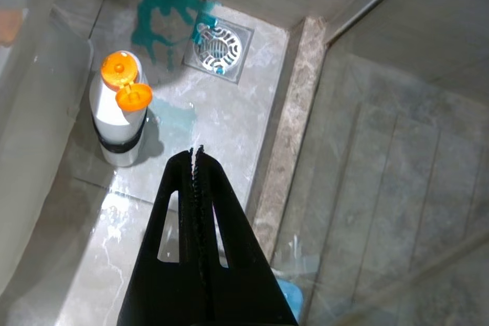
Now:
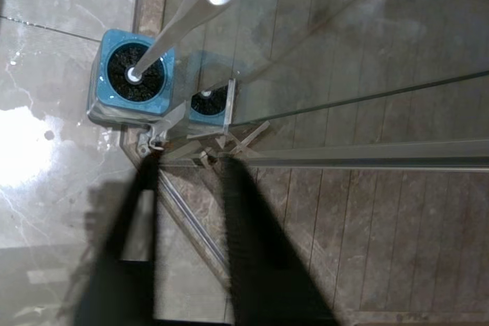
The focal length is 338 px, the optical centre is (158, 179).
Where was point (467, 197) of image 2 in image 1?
out of view
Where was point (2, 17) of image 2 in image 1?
[110, 190]
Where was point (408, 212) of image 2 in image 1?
out of view
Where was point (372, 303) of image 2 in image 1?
out of view
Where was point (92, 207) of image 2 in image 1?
out of view
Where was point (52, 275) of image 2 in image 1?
out of view
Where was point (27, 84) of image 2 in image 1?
[120, 263]
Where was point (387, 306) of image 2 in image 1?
out of view
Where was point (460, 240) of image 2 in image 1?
out of view
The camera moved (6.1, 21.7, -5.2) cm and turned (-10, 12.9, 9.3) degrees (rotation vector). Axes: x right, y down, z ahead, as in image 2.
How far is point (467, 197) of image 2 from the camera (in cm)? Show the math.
Same point in image 1: out of view, so can't triangulate
Estimated depth ~ 88.6 cm
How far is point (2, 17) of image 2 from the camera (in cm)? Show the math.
Same point in image 1: (110, 190)
Lens distortion: small
Without the rotation = (110, 190) rotated by (10, -12.9, -9.3) degrees = (25, 144)
Shift in y = 144 - 17 = 127 px
Pixels from centre = 144 - 179 = -35 px
Depth = (focal length * move down - pixels from centre * move ahead) / shift = (338 * 21.7 - (-35) * (-5.2)) / 127 = (7334.6 - 182) / 127 = 7152.6 / 127 = 56.3 cm
